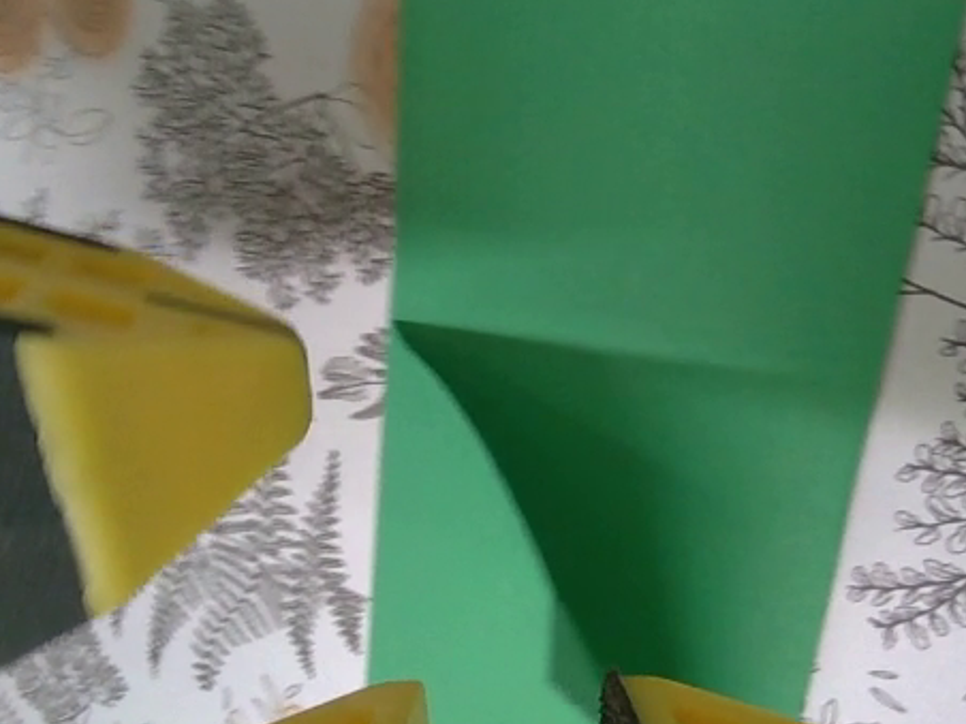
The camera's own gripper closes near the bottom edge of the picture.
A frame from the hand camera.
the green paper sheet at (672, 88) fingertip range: 0.099 meters
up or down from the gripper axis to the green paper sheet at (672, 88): up
